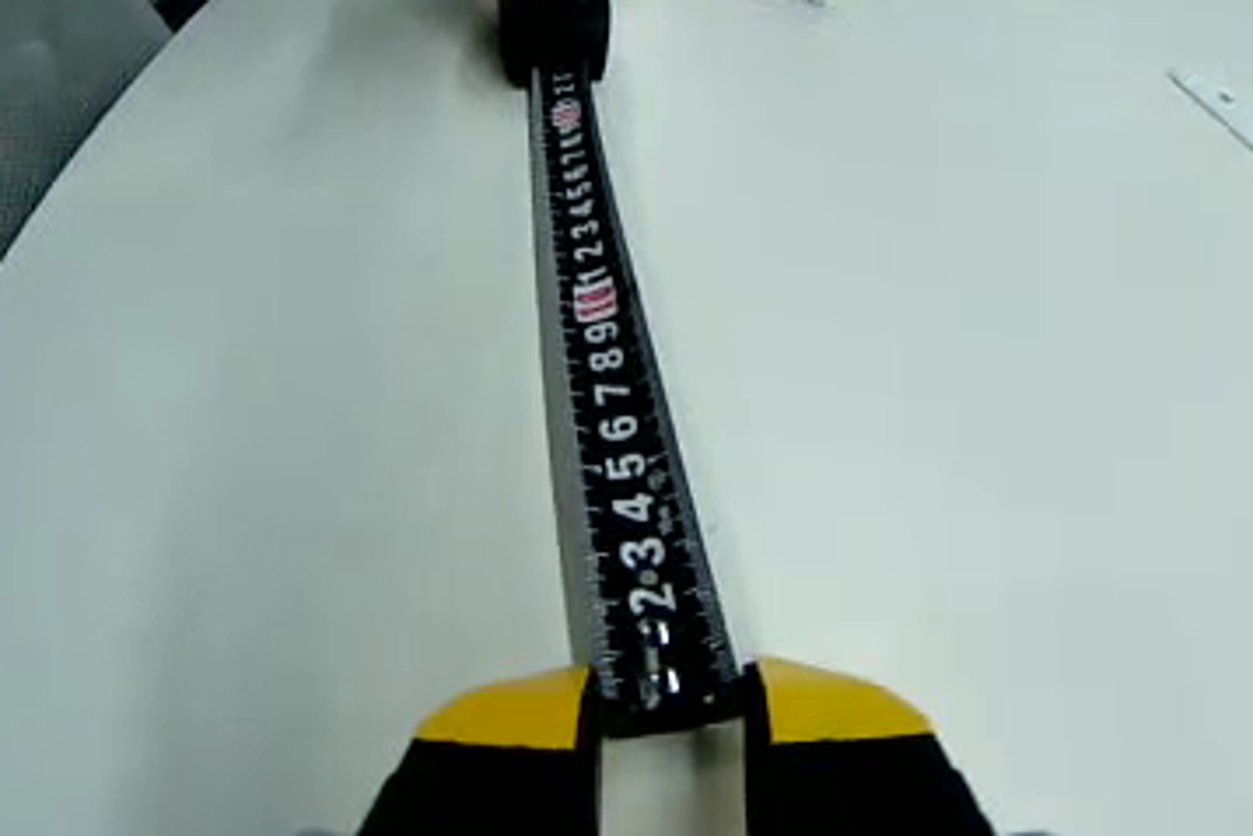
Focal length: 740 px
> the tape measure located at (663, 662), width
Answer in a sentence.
The tape measure located at (663, 662) has a width of 2.6 cm.
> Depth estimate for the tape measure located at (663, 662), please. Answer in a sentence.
In camera coordinates, the tape measure located at (663, 662) has a depth of 12.0 cm.
